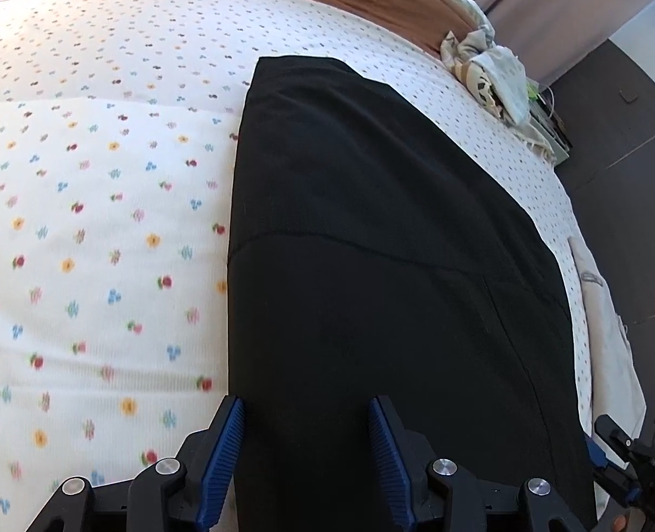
Q: Please verify whether the lens is less than 9 in from pixel (398, 332). Write 1 for yes and 0 for no.
A: 1
Q: Please verify whether the lens is less than 5 in from pixel (360, 112). Write 1 for yes and 0 for no.
A: 0
Q: Please verify whether the lens is less than 6.7 in from pixel (279, 527). Write 1 for yes and 0 for no.
A: 1
Q: Please verify whether the lens is less than 20 in from pixel (197, 267). Write 1 for yes and 0 for no.
A: 1
Q: Please verify whether the lens is less than 10 in from pixel (364, 317). Write 1 for yes and 0 for no.
A: 1
Q: Please verify whether the lens is less than 4.1 in from pixel (535, 368). Write 1 for yes and 0 for no.
A: 0
Q: depth of pixel (519, 501)
[inches]
A: The depth of pixel (519, 501) is 2.3 in.
